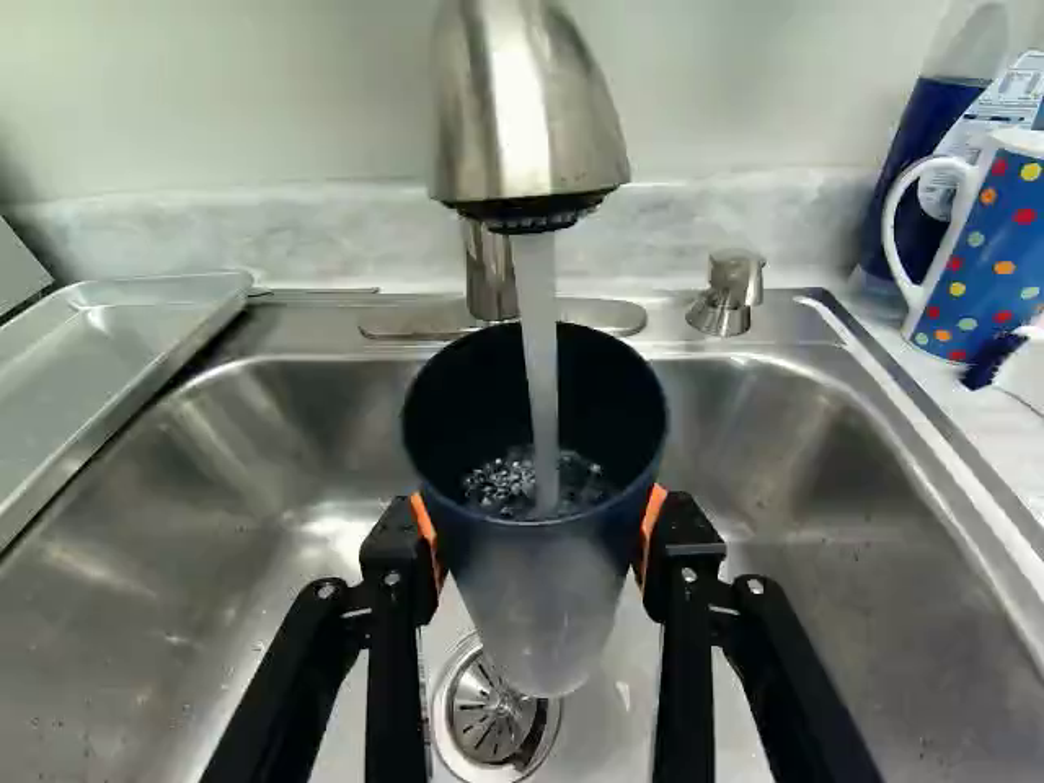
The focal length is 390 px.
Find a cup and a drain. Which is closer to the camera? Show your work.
Cup: at (969, 294), depth ≈ 26.3 cm
Drain: at (495, 733), depth ≈ 32.2 cm
Compare the depths: 26.3 < 32.2
Answer: cup
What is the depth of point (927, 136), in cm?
26.5
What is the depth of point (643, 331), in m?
0.337
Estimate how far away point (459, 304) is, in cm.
36.8
